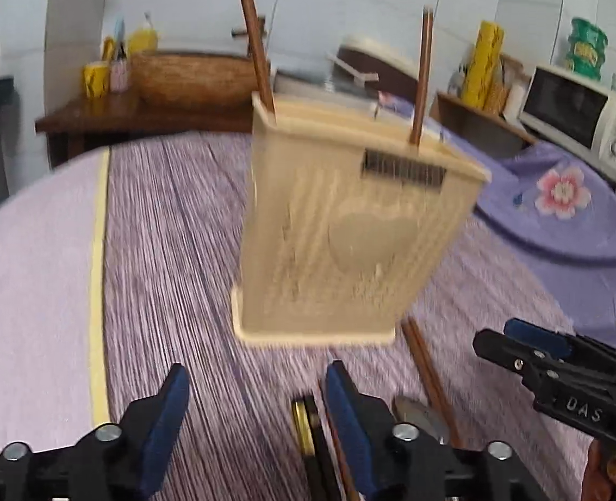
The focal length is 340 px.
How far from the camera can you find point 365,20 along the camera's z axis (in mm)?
1010

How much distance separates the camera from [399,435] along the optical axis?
0.073m

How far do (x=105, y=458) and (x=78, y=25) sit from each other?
43.80 inches

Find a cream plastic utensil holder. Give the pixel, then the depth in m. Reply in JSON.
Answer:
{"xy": [352, 232], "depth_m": 0.185}

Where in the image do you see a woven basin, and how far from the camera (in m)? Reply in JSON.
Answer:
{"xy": [200, 76], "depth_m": 0.665}

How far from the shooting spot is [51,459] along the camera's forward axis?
0.173ft

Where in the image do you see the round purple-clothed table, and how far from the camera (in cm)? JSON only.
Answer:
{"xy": [172, 264], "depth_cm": 27.5}

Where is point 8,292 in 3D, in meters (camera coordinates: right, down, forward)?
(-0.245, 0.028, 0.192)

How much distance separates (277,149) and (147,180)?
1.009ft

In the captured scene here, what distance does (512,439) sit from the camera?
0.677 ft

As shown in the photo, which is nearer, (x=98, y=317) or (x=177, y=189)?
(x=98, y=317)

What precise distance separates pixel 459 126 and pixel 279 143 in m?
1.390

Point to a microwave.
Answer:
(580,112)

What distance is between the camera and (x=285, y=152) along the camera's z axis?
0.486 ft

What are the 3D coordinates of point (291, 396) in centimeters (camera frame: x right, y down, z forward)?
(-0.9, 9.4, 20.2)

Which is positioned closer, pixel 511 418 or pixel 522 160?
pixel 511 418

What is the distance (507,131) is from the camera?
0.955m

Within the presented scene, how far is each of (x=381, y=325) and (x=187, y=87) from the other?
0.694 meters

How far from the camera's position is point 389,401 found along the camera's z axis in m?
0.218

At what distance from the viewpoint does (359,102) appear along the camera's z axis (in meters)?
0.759

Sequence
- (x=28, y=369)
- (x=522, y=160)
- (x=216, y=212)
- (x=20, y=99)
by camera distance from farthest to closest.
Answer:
(x=522, y=160) > (x=20, y=99) > (x=216, y=212) > (x=28, y=369)

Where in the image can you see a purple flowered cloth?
(574,205)
